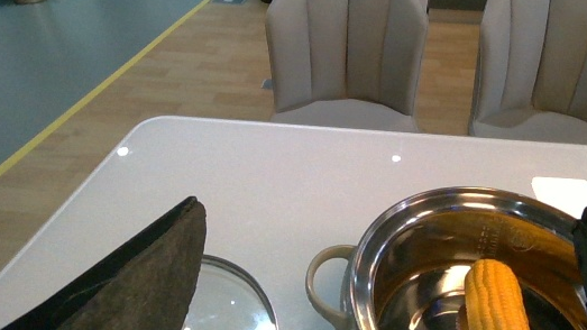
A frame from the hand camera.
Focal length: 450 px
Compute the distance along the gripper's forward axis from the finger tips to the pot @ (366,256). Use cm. around 19.1 centimeters
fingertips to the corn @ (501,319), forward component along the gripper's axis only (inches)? around 5.3 inches
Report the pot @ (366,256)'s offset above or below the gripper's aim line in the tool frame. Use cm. down 21.7 centimeters
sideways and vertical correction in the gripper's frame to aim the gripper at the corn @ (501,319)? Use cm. right 10.5 centimeters; down 22.2 centimeters
